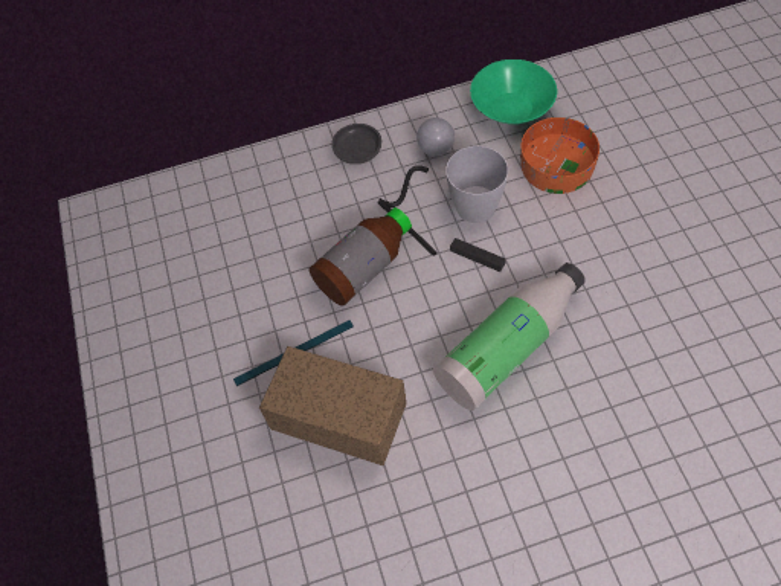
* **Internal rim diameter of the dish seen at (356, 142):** 5.6 cm
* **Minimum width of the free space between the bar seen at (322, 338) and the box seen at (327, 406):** 1.6 cm
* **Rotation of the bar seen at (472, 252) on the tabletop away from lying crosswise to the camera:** 29°
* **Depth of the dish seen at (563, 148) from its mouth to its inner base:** 2.7 cm
